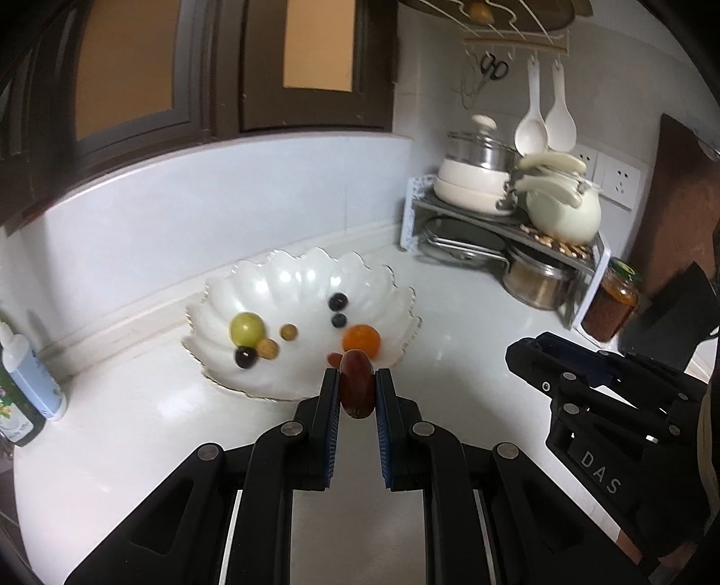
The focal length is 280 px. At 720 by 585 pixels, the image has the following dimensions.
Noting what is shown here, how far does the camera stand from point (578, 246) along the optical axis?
1.260ft

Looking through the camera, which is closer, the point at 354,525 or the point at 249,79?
the point at 354,525

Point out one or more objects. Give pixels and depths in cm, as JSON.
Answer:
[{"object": "green fruit", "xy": [246, 327], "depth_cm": 31.6}, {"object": "orange fruit", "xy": [360, 339], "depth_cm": 31.5}, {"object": "metal rack", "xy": [509, 225], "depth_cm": 42.7}, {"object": "white scalloped bowl", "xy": [288, 279], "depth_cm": 42.1}, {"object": "reddish-brown date", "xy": [357, 383], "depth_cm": 11.4}]

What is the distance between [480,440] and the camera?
0.814 feet

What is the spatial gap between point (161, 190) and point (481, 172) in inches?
19.91

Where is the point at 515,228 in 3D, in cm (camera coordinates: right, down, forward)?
(28.2, -13.8, 42.1)

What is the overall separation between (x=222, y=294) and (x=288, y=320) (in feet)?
0.336

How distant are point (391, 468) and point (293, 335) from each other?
0.295 meters

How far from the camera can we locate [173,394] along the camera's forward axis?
27.2 cm

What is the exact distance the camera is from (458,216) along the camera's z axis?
458mm

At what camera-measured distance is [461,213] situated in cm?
45.3

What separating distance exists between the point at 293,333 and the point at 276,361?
0.139 ft

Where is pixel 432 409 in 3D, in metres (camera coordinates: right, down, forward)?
(0.084, 0.115, 0.284)

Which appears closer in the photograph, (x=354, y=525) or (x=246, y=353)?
(x=354, y=525)

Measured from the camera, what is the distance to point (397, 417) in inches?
3.37

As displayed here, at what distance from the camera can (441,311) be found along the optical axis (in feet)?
1.419

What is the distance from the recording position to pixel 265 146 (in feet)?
1.135

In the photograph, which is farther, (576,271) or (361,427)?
(576,271)
